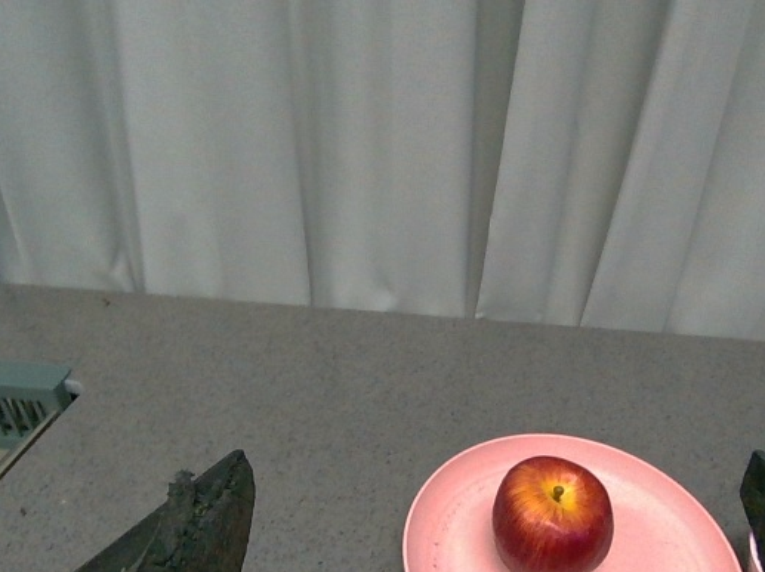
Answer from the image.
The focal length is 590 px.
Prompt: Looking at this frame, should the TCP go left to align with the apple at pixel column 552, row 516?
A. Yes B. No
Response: B. No

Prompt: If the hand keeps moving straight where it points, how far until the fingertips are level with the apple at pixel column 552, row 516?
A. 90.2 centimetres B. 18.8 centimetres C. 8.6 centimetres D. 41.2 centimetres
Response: B. 18.8 centimetres

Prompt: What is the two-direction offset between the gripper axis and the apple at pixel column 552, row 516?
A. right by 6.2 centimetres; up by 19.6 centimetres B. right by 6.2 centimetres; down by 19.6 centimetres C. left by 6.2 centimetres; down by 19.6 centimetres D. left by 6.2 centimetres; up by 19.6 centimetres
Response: B. right by 6.2 centimetres; down by 19.6 centimetres

